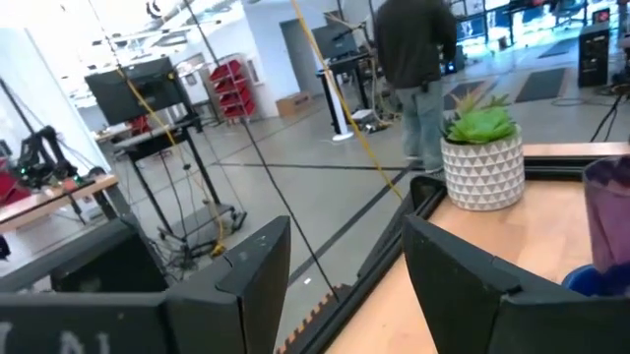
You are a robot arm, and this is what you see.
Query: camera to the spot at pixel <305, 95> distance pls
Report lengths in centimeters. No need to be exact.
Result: Approximately 622cm.
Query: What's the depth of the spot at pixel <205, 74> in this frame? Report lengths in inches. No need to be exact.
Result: It's 226in away.
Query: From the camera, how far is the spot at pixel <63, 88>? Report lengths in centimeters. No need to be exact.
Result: It's about 346cm away.
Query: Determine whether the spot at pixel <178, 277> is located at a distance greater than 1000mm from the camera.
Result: yes
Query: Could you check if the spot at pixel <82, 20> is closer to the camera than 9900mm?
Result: yes
